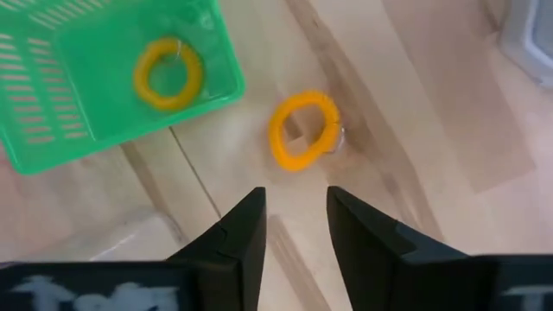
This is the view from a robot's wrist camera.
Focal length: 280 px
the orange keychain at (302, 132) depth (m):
0.206
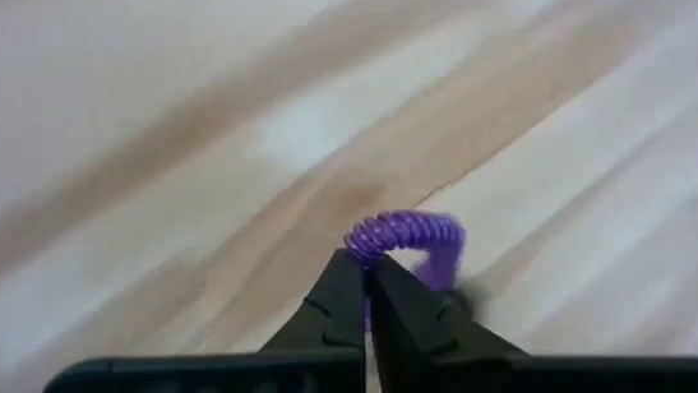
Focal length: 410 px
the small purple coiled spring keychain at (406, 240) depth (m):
0.101
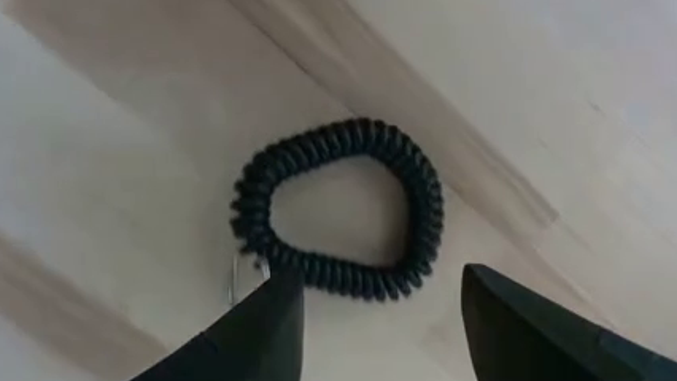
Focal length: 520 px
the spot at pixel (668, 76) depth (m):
0.157
